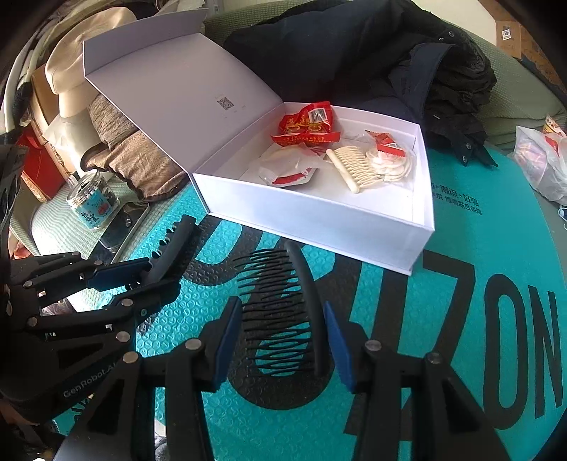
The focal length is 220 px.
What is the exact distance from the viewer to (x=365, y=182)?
0.777 feet

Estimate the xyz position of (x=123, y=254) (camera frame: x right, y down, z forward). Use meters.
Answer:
(-0.212, 0.012, 0.235)

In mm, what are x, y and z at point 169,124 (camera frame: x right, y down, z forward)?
(-124, -133, 191)

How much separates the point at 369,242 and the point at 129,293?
177 millimetres

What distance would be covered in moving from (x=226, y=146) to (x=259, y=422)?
0.891 feet

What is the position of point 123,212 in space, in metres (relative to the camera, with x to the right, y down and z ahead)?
(-0.251, -0.052, 0.278)

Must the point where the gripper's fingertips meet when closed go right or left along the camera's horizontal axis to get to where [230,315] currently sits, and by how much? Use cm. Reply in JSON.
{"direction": "left", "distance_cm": 2.7}

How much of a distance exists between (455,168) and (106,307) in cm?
45.6

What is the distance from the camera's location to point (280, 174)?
0.21 meters

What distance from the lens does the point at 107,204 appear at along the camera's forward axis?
0.27 m

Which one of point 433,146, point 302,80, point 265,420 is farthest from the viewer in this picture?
point 433,146

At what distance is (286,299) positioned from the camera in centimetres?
17.6

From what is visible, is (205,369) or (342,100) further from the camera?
(342,100)

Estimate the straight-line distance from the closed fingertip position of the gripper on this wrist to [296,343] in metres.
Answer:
0.05

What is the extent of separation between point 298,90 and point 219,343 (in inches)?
14.01

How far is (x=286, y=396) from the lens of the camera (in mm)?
127

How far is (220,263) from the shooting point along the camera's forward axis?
0.667 feet

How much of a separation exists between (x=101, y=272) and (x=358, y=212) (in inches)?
7.44

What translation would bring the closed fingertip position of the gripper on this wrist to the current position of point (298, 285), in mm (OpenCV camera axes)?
(13, -2, 53)

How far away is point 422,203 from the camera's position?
0.17 metres

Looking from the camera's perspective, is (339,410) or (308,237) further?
(308,237)

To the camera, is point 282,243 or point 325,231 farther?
point 282,243

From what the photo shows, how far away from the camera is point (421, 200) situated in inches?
6.79

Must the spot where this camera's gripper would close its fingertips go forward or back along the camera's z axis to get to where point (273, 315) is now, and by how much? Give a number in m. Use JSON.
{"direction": "forward", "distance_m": 0.039}

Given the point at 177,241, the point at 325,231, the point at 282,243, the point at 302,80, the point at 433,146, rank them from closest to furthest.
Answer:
the point at 177,241 → the point at 325,231 → the point at 282,243 → the point at 302,80 → the point at 433,146

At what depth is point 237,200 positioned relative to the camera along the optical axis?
0.671ft

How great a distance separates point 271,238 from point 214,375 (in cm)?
15.8
